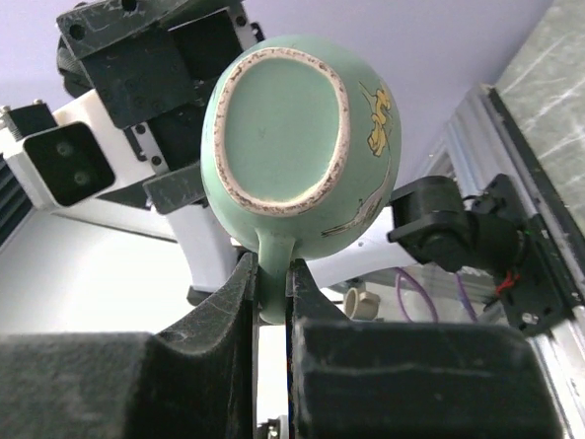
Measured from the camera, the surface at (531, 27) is 53.3 centimetres away.
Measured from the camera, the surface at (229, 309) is 9.0 centimetres away.
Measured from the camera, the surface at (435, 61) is 58.2 centimetres away.
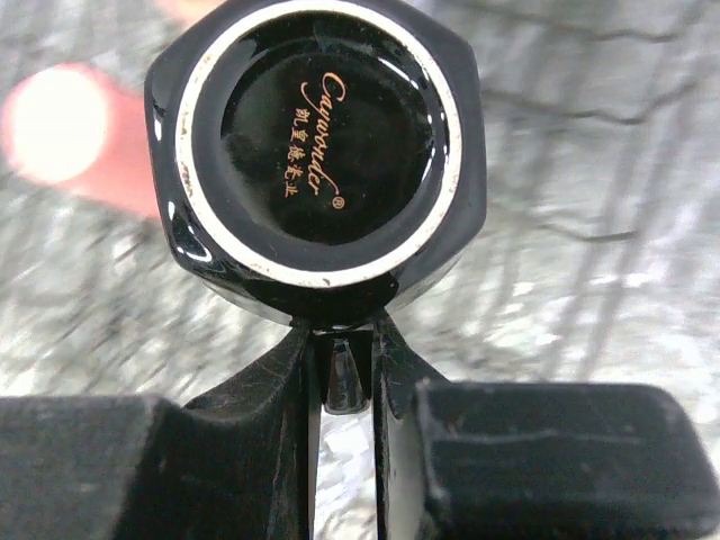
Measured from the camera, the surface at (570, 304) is 32.2 centimetres away.
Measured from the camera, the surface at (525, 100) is 32.5 centimetres away.
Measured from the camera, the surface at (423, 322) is 33.9 centimetres away.
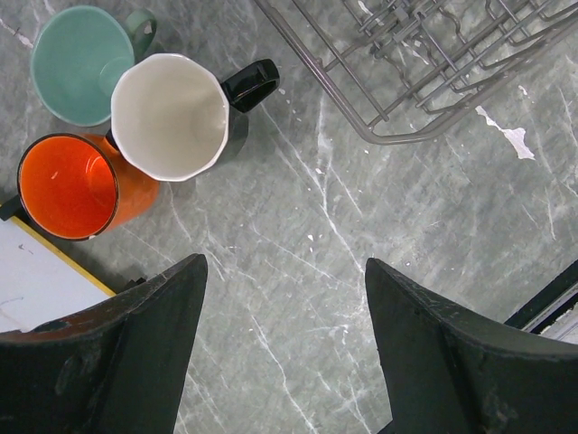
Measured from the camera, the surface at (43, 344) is 6.0 centimetres away.
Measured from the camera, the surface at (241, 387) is 41.1 centimetres away.
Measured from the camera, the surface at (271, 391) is 40.8 centimetres away.
